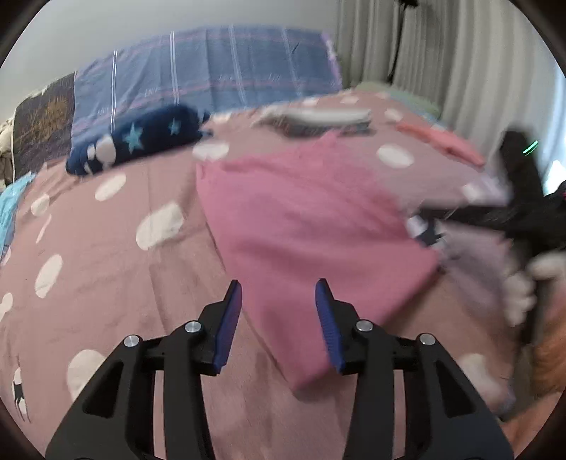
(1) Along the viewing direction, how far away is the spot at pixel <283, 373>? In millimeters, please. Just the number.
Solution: 119
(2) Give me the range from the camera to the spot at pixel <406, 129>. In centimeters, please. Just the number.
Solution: 52.4
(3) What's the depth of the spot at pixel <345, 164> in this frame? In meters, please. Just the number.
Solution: 0.305
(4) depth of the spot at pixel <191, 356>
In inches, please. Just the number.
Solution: 2.4
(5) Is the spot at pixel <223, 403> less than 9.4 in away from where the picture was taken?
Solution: yes
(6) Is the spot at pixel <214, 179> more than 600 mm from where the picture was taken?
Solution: no
